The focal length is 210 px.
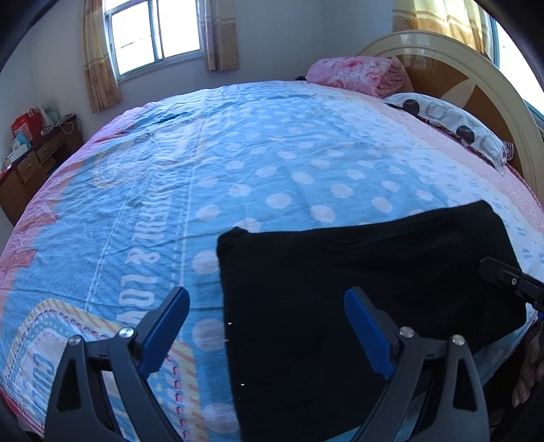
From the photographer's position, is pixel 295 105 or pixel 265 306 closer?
pixel 265 306

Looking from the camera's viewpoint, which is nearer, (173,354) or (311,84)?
(173,354)

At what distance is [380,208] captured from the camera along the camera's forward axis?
23.6 cm

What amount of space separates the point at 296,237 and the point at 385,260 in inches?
3.13

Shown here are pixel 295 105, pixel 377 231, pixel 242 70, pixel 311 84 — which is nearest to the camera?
pixel 377 231

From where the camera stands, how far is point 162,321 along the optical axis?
7.8 centimetres

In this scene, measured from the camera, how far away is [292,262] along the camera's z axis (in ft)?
0.536

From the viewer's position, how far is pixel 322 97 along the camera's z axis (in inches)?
26.20

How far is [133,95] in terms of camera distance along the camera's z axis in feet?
4.885

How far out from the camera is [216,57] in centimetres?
139.1

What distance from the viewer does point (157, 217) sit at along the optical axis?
0.251 meters

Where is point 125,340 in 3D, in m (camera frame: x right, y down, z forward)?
(-0.055, 0.043, 0.060)

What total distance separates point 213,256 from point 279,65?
7.563 ft

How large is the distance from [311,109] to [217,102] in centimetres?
38.8

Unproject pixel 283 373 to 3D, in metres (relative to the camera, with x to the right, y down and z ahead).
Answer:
(0.011, 0.091, 0.112)

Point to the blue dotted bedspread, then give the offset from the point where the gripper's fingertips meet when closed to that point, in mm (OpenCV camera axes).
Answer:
[258, 163], offset (-12, -146, 192)

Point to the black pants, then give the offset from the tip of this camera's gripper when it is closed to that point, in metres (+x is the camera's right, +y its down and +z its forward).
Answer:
(323, 283), offset (0.044, 0.004, 0.020)

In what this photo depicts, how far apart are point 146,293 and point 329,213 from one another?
21.6cm

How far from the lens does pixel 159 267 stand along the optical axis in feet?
0.647
